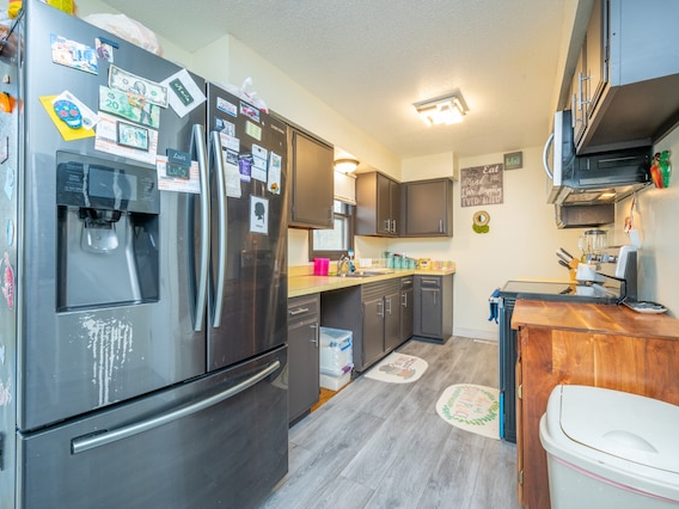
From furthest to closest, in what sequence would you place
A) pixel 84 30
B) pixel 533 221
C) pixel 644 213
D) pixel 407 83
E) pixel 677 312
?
pixel 533 221, pixel 407 83, pixel 644 213, pixel 677 312, pixel 84 30

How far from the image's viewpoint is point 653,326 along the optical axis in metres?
1.18

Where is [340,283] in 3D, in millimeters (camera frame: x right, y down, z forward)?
(7, 227, 2411)

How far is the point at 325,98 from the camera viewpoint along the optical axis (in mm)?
2706

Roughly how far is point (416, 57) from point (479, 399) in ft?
8.33

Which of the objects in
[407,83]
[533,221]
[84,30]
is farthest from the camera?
[533,221]

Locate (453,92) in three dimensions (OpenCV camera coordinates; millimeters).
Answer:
(951, -1347, 2556)

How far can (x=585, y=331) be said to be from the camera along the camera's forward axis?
1.17m

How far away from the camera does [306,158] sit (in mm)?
2564

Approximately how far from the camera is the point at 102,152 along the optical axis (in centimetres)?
87

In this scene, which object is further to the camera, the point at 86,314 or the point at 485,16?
the point at 485,16

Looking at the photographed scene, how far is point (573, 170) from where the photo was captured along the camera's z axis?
1737mm

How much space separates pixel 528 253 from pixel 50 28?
433 cm

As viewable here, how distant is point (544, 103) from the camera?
2.69 meters

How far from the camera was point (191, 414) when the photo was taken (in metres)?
1.06

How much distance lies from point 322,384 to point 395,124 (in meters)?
2.61

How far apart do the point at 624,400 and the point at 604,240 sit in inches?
80.7

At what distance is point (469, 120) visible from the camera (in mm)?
3048

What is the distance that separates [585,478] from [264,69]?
261 centimetres

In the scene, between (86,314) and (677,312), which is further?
(677,312)

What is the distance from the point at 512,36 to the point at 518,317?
5.65 ft

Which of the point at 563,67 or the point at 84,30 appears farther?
the point at 563,67

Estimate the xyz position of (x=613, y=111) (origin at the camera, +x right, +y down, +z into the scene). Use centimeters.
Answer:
(110, -57, 122)
